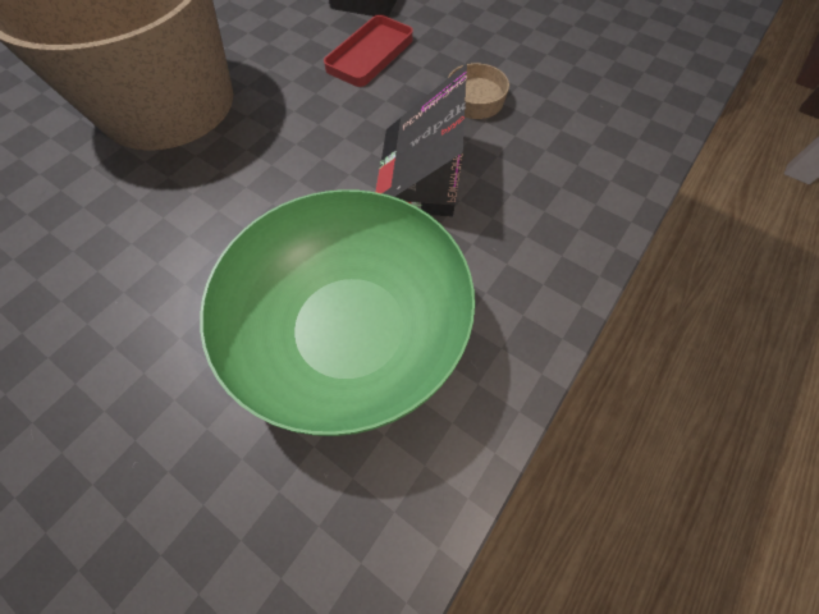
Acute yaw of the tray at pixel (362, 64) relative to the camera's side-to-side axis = 57°
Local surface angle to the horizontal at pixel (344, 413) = 39°
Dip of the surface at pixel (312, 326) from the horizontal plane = 0°
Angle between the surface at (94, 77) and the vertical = 9°
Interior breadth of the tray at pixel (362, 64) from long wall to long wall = 4.5 cm
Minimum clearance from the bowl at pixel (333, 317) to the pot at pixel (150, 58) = 14.3 cm
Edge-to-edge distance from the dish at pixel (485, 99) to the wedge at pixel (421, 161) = 2.2 cm
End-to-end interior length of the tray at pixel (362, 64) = 9.1 cm
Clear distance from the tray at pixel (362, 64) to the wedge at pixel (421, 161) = 6.2 cm
